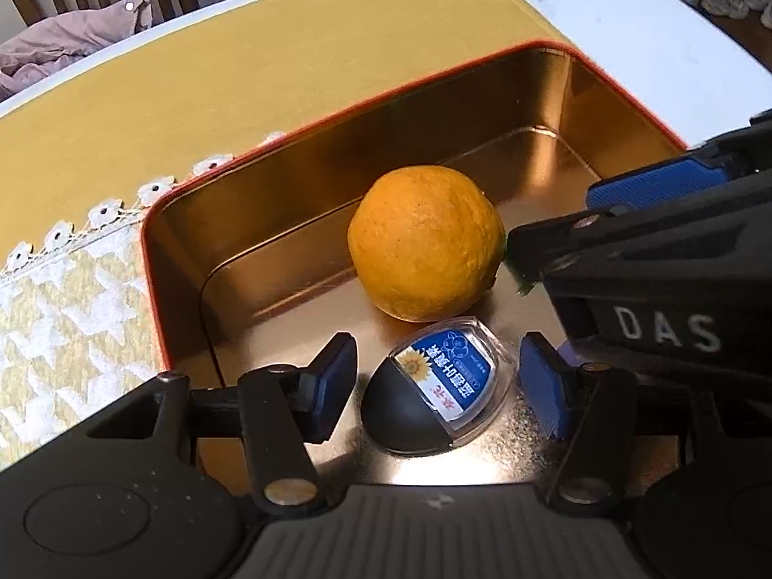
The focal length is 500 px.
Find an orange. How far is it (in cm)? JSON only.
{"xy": [423, 235], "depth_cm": 15.3}
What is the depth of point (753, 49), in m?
1.482
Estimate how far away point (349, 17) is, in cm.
31.7
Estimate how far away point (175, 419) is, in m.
0.076
